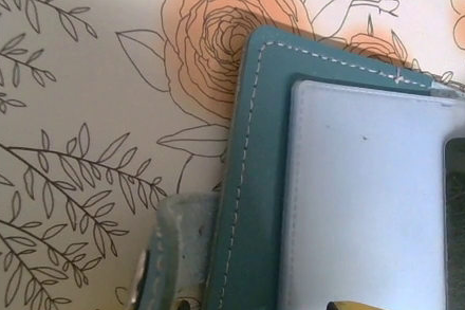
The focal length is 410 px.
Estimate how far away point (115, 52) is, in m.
0.089
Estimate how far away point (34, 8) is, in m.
0.082
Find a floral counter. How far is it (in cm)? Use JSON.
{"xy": [26, 73], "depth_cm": 8.2}
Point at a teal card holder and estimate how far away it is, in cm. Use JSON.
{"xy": [246, 188], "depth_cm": 9.7}
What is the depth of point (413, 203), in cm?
11.4
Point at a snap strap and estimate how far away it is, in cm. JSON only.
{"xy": [160, 279], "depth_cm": 8.3}
